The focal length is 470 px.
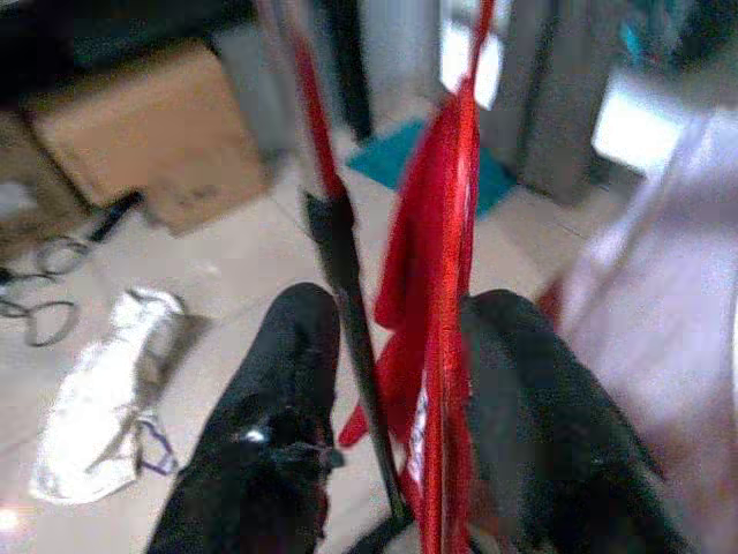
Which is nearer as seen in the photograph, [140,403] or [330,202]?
[330,202]

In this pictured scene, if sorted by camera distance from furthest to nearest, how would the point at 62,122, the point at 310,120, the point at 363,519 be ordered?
the point at 62,122
the point at 363,519
the point at 310,120

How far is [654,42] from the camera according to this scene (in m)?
0.989

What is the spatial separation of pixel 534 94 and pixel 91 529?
1.211m

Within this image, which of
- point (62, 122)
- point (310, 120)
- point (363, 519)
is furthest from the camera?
point (62, 122)

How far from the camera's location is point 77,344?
44.26 inches

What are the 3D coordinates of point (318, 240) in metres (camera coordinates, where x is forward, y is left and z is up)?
(0.284, 0.031, 0.019)

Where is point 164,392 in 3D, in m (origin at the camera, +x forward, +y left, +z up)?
(1.009, 0.446, -0.263)

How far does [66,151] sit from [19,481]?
70.3 centimetres

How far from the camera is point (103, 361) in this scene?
3.275 ft

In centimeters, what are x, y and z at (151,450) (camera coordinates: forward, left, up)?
(92.4, 43.5, -35.7)

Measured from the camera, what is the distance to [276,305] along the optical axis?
3.78 inches

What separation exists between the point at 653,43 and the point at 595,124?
0.794 feet

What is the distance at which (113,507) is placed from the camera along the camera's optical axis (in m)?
0.863

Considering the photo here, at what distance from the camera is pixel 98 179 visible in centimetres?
113.1

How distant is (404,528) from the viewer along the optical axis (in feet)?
2.426

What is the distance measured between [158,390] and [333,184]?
93.0 centimetres

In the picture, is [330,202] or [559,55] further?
[559,55]

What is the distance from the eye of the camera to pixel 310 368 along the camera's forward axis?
0.226ft

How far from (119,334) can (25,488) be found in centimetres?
33.5

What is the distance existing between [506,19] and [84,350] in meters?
1.208

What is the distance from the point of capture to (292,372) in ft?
0.220

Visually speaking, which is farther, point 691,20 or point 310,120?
point 691,20
